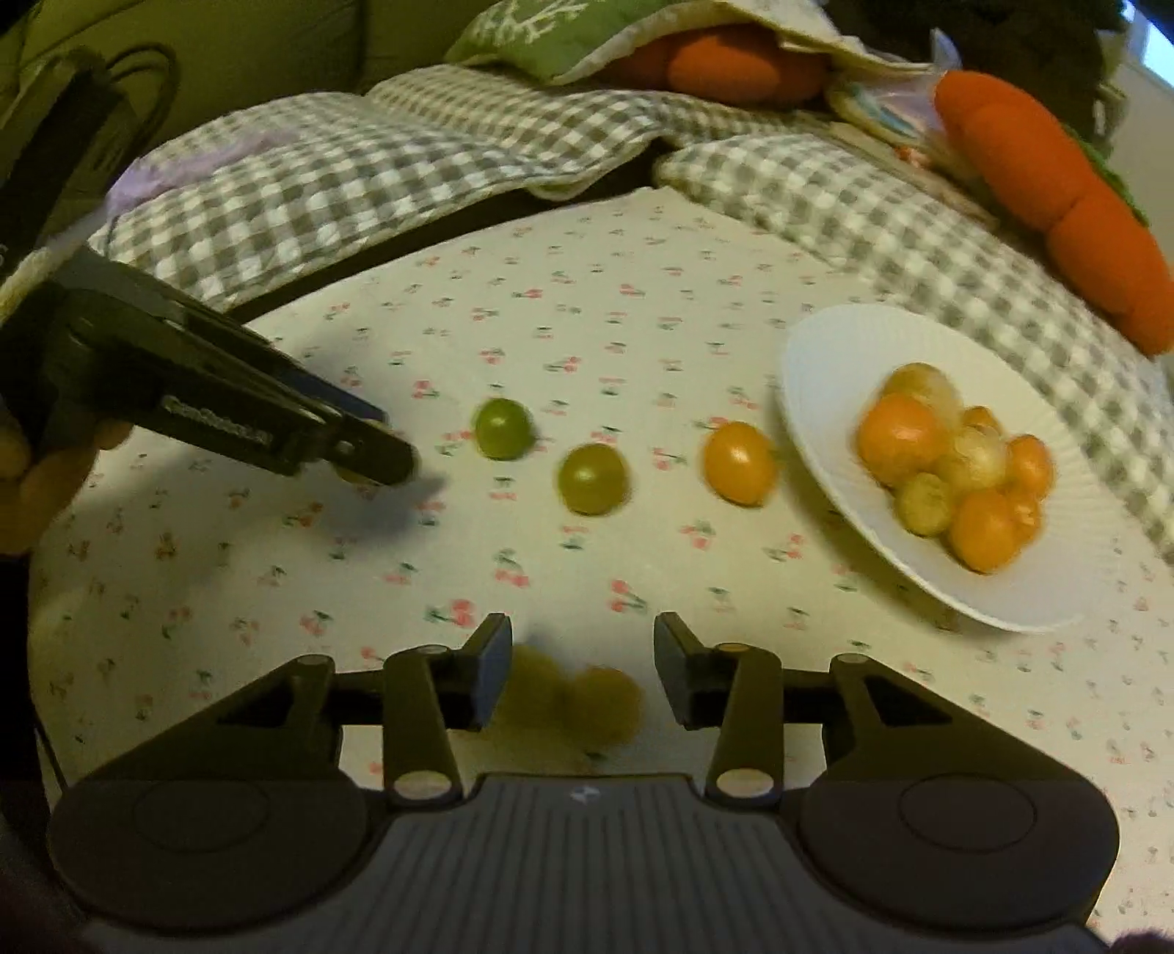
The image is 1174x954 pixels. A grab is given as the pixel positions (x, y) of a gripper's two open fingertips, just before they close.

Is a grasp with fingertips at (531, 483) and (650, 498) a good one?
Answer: Yes

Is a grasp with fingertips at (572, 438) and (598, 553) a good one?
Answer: Yes

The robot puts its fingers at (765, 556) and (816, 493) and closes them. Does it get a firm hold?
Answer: No

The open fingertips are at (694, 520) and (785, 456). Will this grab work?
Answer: Yes

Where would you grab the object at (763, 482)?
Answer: [[693, 514], [779, 453]]

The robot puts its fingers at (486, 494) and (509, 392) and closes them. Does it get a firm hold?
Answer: Yes

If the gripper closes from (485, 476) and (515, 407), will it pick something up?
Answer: Yes

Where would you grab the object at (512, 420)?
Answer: [[455, 432], [550, 447]]

